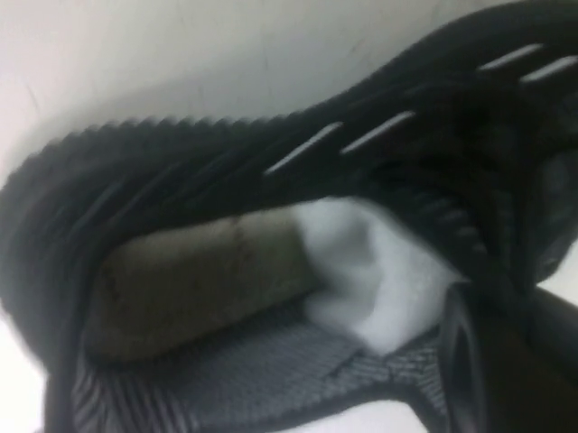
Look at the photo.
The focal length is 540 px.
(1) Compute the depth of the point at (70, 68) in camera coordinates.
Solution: roughly 18 centimeters
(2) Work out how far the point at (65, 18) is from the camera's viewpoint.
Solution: roughly 18 centimeters
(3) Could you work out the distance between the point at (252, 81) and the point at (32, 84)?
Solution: roughly 7 centimeters
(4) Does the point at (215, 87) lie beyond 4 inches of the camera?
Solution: yes
